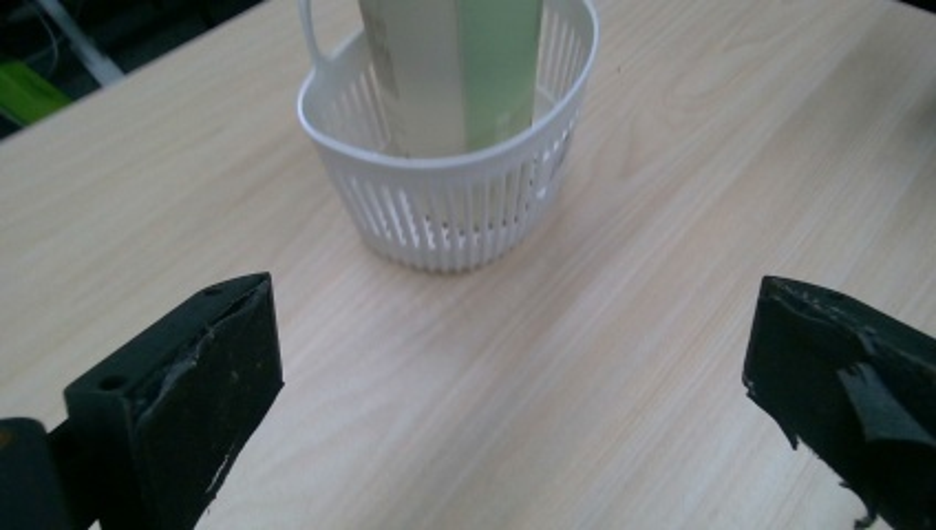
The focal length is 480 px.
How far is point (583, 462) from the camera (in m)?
0.224
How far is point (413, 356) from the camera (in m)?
0.254
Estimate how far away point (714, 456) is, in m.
0.223
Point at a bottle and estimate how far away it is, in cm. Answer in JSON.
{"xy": [464, 67], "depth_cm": 20.5}
